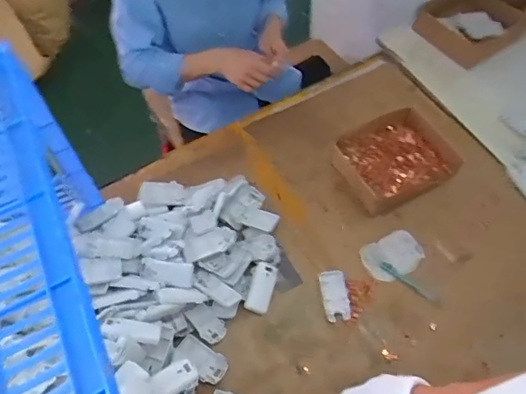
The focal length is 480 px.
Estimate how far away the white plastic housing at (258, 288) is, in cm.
88.7
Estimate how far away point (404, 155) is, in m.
0.987
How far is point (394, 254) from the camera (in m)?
0.913
